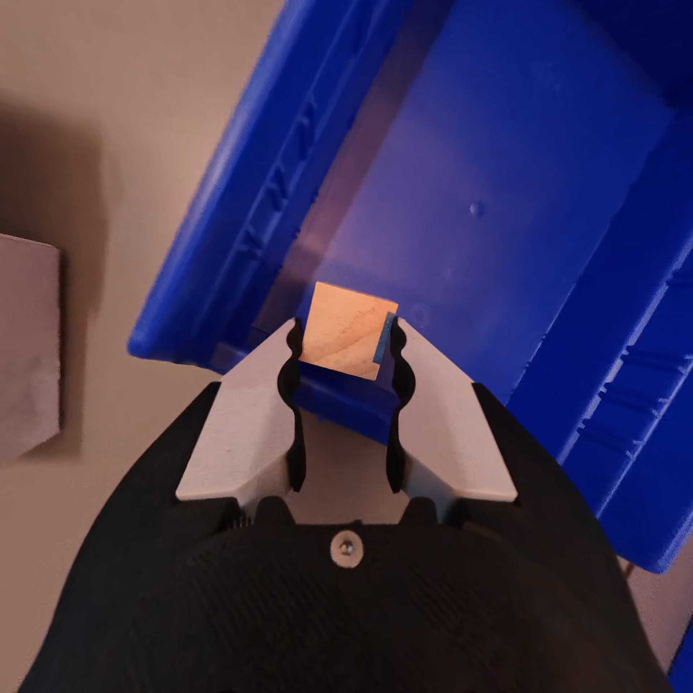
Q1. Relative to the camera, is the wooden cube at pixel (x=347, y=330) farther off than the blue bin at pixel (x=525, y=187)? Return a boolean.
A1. false

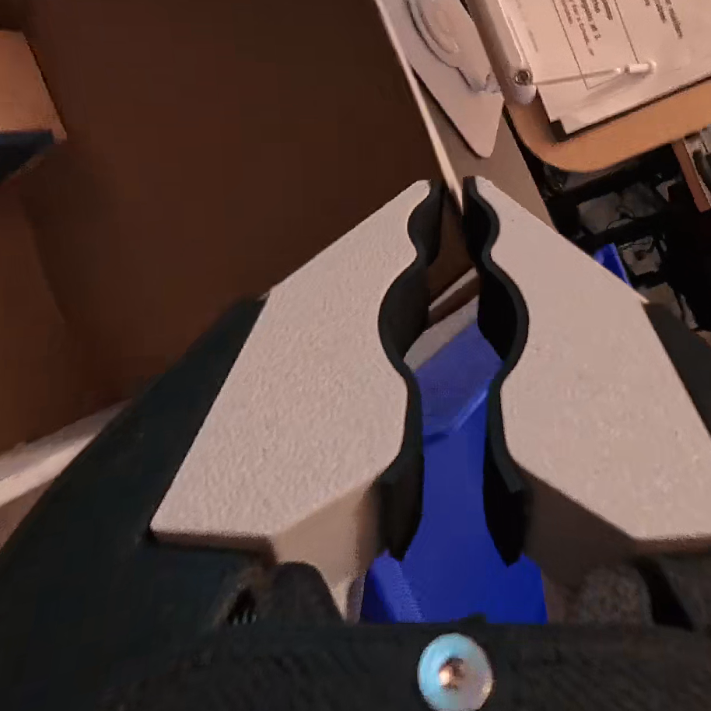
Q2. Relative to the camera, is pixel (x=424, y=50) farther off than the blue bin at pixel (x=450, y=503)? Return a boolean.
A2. true

